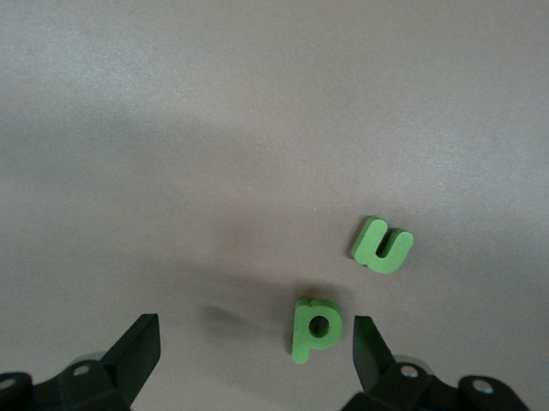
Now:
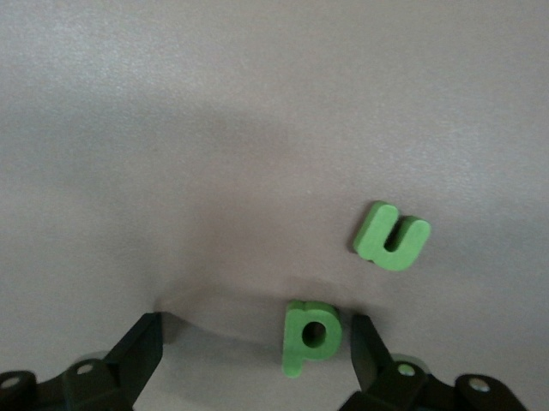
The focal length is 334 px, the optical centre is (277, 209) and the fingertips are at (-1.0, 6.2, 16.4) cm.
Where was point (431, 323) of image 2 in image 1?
[416, 317]
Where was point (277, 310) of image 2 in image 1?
[287, 305]
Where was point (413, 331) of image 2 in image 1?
[401, 325]
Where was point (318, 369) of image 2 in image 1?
[322, 356]
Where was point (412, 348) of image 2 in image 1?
[401, 339]
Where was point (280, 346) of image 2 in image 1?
[290, 335]
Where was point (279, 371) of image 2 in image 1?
[289, 357]
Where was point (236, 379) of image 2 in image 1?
[252, 364]
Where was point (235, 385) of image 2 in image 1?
[251, 369]
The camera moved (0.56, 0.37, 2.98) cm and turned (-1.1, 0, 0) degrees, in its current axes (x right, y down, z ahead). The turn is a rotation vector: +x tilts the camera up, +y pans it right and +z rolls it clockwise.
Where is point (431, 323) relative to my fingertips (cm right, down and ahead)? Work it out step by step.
Same point in image 1: (416, 317)
Lens distortion: small
Without the rotation = (416, 317) rotated by (1.1, 0, 0) degrees = (415, 310)
Disparity in x = 415 - 431 = -16 px
Pixels from centre = 415 - 277 = 138 px
Depth = (focal length * move right - pixels from centre * move ahead) / disparity = (334 * 0.56 - 138 * 2.98) / (-16) = (187.04 - 411.24) / (-16) = -224.2 / (-16) = 14.0 cm
Right of the camera = (x - centre x) * depth / focal length = (431 - 277) * 14.0 / 334 = 6.5 cm
Down from the camera = (y - centre y) * depth / focal length = (323 - 209) * 14.0 / 334 = 4.8 cm
Offset = (right, down, depth) - fingertips = (6.5, 4.8, 14.0) - (-1.0, 6.2, 16.4) = (7.5, -1.4, -2.4) cm
Would closing now pinch that exact spot? no
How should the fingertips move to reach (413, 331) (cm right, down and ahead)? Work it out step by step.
Same point in image 1: (401, 325)
Lens distortion: small
Without the rotation = (401, 325) rotated by (1.1, 0, 0) degrees = (400, 318)
Disparity in x = 400 - 413 = -13 px
Pixels from centre = 400 - 277 = 123 px
Depth = (focal length * move right - pixels from centre * move ahead) / disparity = (334 * 0.56 - 123 * 2.98) / (-13) = (187.04 - 366.54) / (-13) = -179.5 / (-13) = 13.8 cm
Right of the camera = (x - centre x) * depth / focal length = (413 - 277) * 13.8 / 334 = 5.6 cm
Down from the camera = (y - centre y) * depth / focal length = (331 - 209) * 13.8 / 334 = 5.0 cm
Offset = (right, down, depth) - fingertips = (5.6, 5.0, 13.8) - (-1.0, 6.2, 16.4) = (6.6, -1.2, -2.6) cm
Would closing now pinch that exact spot? no
